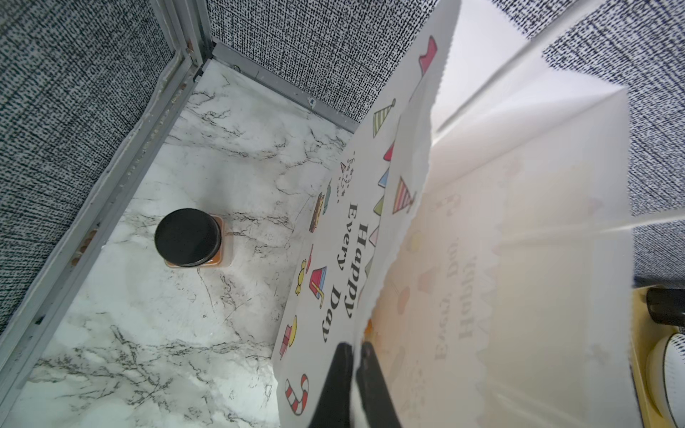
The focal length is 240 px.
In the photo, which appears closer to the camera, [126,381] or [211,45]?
[126,381]

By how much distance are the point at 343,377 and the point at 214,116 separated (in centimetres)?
33.7

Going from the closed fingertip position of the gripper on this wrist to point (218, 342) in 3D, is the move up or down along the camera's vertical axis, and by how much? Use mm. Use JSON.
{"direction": "down", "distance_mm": 82}

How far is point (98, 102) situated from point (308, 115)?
241 millimetres

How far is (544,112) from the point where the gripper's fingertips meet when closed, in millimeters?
139

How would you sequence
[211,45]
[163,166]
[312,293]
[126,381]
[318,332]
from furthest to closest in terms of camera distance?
[211,45] → [163,166] → [126,381] → [312,293] → [318,332]

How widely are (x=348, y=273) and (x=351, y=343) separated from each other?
37mm

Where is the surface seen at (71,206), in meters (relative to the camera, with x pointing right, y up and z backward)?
(-0.326, 0.011, -0.283)

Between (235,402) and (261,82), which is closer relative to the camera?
(235,402)

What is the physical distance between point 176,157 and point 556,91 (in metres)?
0.348

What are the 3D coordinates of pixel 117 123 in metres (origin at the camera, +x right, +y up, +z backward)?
(-0.295, 0.111, -0.306)

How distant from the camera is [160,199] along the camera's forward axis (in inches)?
10.69

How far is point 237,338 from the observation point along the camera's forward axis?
0.272m

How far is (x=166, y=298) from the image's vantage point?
10.10 inches

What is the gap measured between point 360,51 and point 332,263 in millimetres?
284

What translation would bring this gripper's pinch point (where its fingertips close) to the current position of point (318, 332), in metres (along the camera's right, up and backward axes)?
(-0.017, -0.013, -0.043)

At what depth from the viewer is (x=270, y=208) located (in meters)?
0.311

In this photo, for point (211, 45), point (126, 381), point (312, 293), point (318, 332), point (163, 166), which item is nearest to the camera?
point (318, 332)

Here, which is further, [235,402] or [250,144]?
[250,144]

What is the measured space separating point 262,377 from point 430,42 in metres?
0.325

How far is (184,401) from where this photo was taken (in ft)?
0.809

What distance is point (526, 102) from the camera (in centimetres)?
11.1

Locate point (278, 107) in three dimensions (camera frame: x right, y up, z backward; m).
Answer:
(-0.098, 0.146, -0.342)

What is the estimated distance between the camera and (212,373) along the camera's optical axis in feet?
0.849

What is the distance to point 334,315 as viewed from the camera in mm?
123

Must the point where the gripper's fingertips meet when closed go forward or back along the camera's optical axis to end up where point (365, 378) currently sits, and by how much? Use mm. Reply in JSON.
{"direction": "back", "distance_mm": 22}

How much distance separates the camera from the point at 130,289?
9.76 inches
